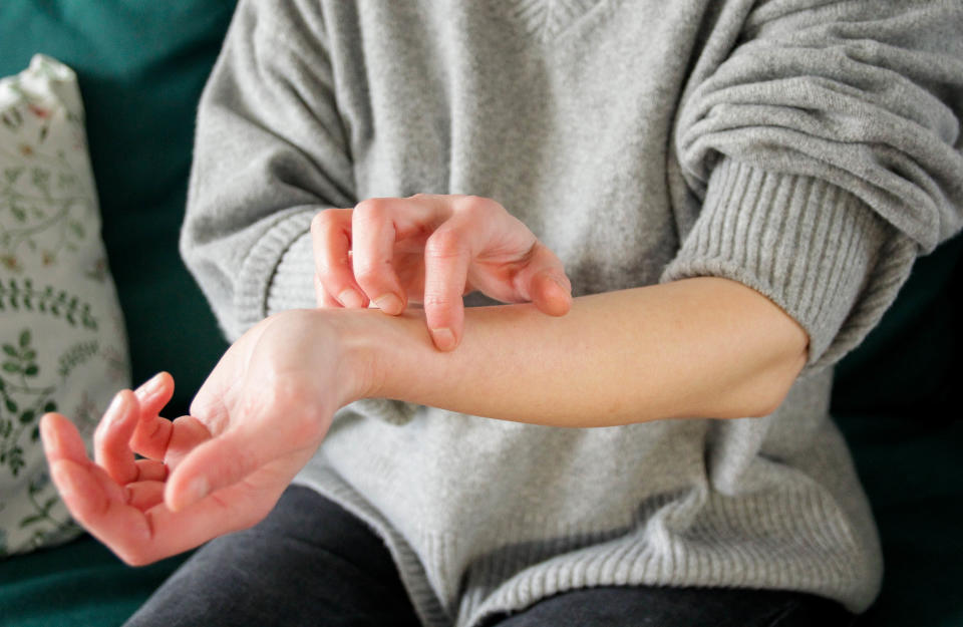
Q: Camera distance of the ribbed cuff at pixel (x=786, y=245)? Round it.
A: 53 centimetres
